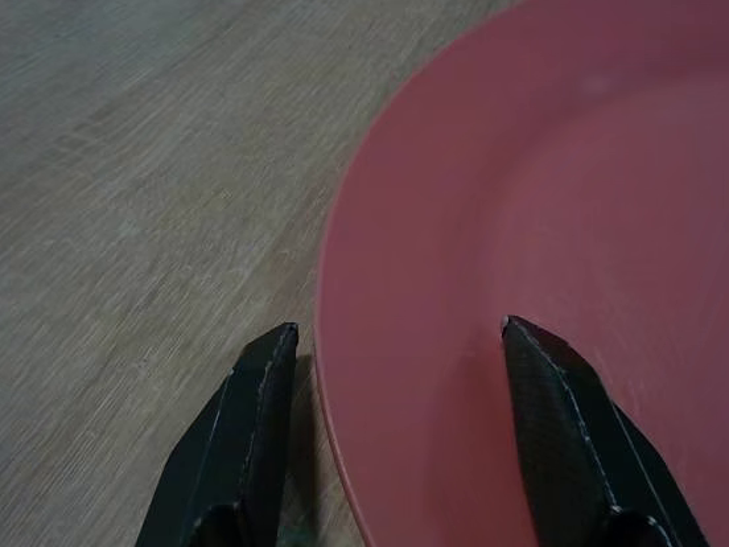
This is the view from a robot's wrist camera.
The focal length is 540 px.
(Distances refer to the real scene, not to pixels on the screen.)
(1) If I drew a straight line from the spot at pixel 709,278 to the spot at pixel 402,424, how long would it be?
Solution: 76 mm
(2) what depth is the spot at pixel 490,4 at
Solution: 220 mm
(3) How long would a straight line from the spot at pixel 514,493 to the spot at pixel 490,4 be?
Solution: 197 mm
(4) Guess how far the spot at pixel 709,278 is from the lens.
Solution: 116 mm
(5) Check if the spot at pixel 94,74 is closer to camera than the spot at pixel 141,317. Reply YES or NO.
Solution: NO
(6) From the camera's point of view, which is nearer: the spot at pixel 625,508 or the spot at pixel 402,424?
Solution: The spot at pixel 625,508
